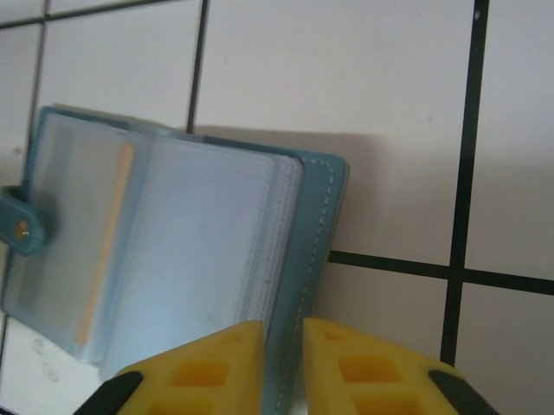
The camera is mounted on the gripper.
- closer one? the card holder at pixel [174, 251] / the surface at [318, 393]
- the surface at [318, 393]
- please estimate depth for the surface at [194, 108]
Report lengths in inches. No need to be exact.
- ~5 inches
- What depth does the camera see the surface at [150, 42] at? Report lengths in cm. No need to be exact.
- ~15 centimetres
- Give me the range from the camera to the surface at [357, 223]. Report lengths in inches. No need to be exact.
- ~4 inches
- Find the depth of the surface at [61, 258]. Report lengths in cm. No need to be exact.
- ~14 centimetres
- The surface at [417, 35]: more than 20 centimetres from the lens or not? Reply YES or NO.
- NO
